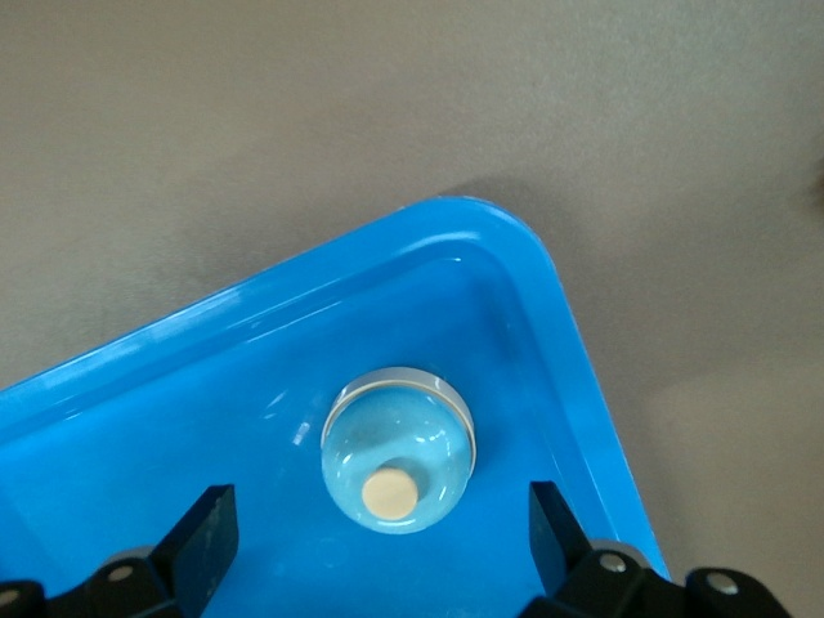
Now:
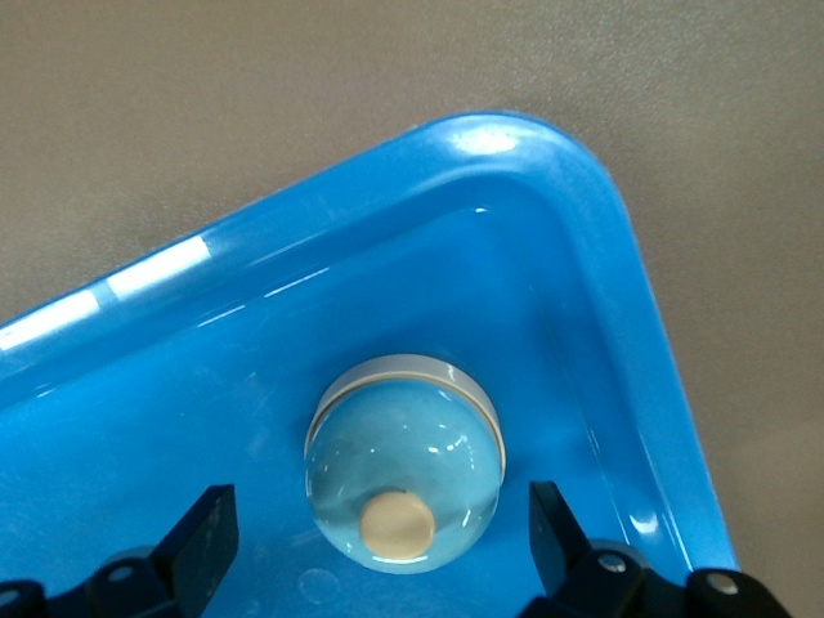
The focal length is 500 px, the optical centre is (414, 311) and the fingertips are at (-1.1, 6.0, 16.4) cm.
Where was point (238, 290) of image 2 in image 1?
[267, 322]
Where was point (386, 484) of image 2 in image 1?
[383, 464]
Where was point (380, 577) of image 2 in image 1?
[381, 538]
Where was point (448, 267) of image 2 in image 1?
[431, 301]
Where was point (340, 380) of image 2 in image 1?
[348, 387]
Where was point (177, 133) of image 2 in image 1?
[227, 200]
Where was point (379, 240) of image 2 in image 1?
[376, 281]
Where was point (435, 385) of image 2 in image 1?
[420, 390]
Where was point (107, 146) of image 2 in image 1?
[175, 209]
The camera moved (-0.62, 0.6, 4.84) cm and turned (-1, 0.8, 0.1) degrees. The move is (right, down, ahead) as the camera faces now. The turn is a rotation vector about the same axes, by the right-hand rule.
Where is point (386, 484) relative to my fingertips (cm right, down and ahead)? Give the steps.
In image 1: (383, 464)
Lens distortion: small
Corrected for the turn = (383, 464) rotated by (1, -0.8, -0.1) degrees = (376, 455)
Shift in y = 455 - 484 = -29 px
Pixels from centre = 455 - 311 = 144 px
Depth = (focal length * move down - pixels from centre * move ahead) / shift = (500 * 0.6 - 144 * 4.84) / (-29) = (300 - 696.96) / (-29) = -396.96 / (-29) = 13.7 cm
Right of the camera = (x - centre x) * depth / focal length = (386 - 414) * 13.7 / 500 = -0.8 cm
Down from the camera = (y - centre y) * depth / focal length = (484 - 311) * 13.7 / 500 = 4.7 cm
Offset = (right, down, depth) - fingertips = (-0.8, 4.7, 13.7) - (-1.1, 6.0, 16.4) = (0.3, -1.3, -2.7) cm
If I closed now, would that point be between the fingertips? maybe
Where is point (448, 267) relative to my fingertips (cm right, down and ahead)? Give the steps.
In image 1: (431, 301)
Lens distortion: small
Corrected for the turn = (431, 301) rotated by (1, -0.8, -0.1) degrees = (424, 292)
Shift in y = 292 - 267 = 25 px
Pixels from centre = 292 - 311 = -19 px
Depth = (focal length * move down - pixels from centre * move ahead) / shift = (500 * 0.6 - (-19) * 4.84) / 25 = (300 - (-91.96)) / 25 = 391.96 / 25 = 15.7 cm
Right of the camera = (x - centre x) * depth / focal length = (448 - 414) * 15.7 / 500 = 1.1 cm
Down from the camera = (y - centre y) * depth / focal length = (267 - 311) * 15.7 / 500 = -1.4 cm
Offset = (right, down, depth) - fingertips = (1.1, -1.4, 15.7) - (-1.1, 6.0, 16.4) = (2.2, -7.4, -0.7) cm
If I closed now, would that point be between the fingertips? no
